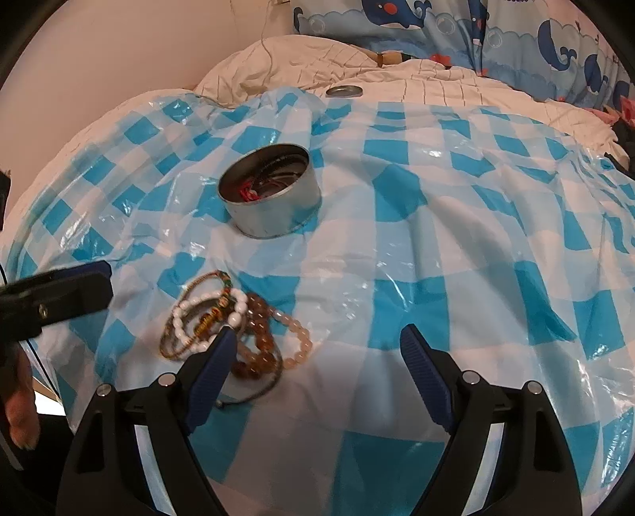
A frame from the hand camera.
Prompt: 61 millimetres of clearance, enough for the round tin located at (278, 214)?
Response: No

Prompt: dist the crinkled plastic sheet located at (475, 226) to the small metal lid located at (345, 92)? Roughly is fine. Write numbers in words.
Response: Six hundred two millimetres

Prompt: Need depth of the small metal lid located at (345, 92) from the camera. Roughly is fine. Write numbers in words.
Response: Five hundred thirty-seven millimetres

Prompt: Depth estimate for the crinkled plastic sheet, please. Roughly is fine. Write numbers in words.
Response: One hundred thirty-five millimetres

